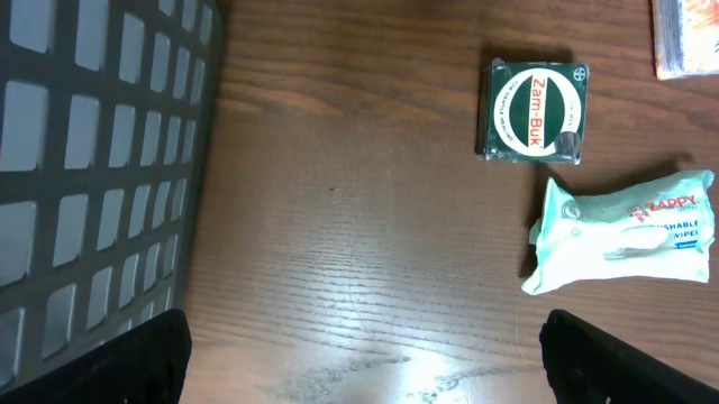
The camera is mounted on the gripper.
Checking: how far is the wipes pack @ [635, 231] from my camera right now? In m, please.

0.224

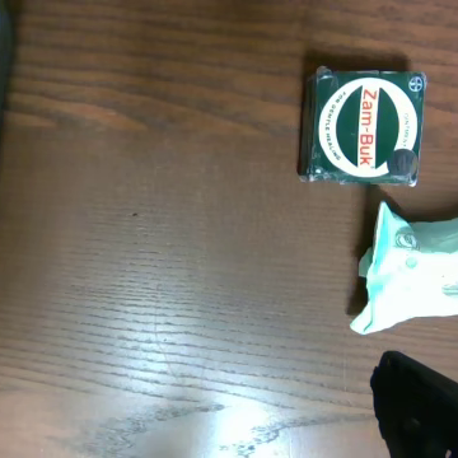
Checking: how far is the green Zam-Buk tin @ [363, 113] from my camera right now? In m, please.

0.233

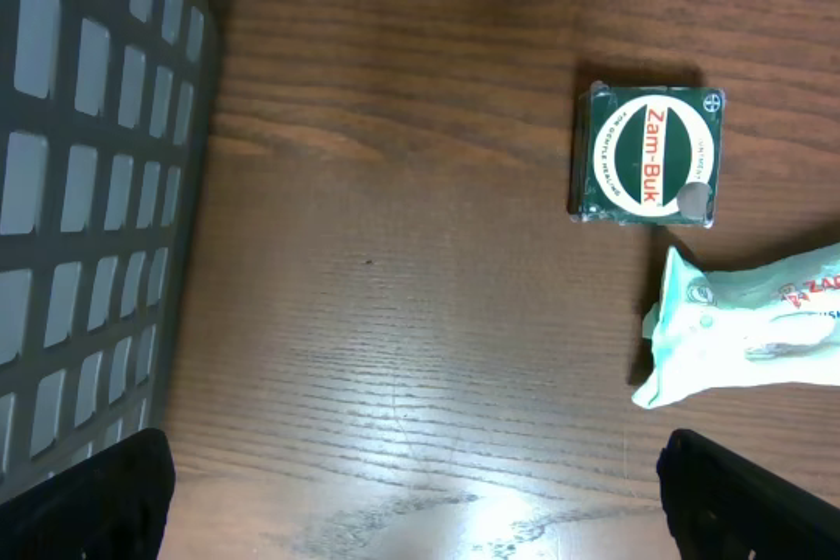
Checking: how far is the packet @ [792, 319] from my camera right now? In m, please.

0.225

